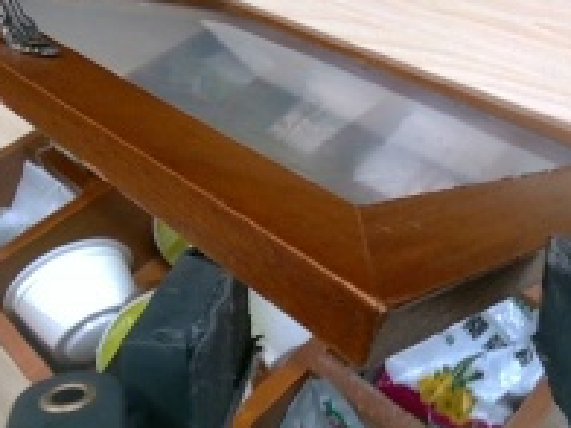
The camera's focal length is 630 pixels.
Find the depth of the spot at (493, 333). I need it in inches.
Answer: 7.7 in or so.
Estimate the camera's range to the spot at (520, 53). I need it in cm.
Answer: I'd say 37.9 cm.
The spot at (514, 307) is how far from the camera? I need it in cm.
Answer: I'd say 19.7 cm.
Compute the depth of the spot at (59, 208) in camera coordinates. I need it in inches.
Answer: I'd say 10.5 in.
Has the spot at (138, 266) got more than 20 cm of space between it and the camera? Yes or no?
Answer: Yes.
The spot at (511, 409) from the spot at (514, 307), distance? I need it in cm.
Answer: Just about 3.5 cm.
